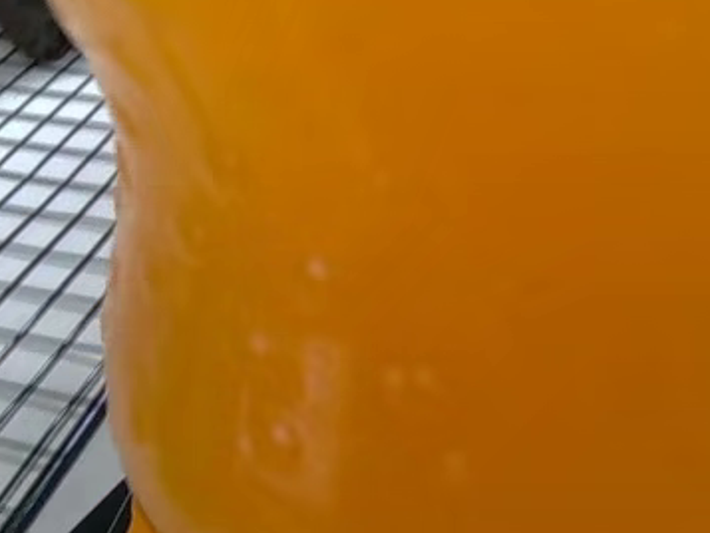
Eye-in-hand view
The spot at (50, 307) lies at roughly 0.224m from the camera.
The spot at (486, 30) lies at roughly 0.076m from the camera.
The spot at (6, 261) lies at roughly 0.243m from the camera.
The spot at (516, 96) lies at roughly 0.074m from the camera.
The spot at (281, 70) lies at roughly 0.085m from the camera.
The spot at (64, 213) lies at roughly 0.253m from the camera.
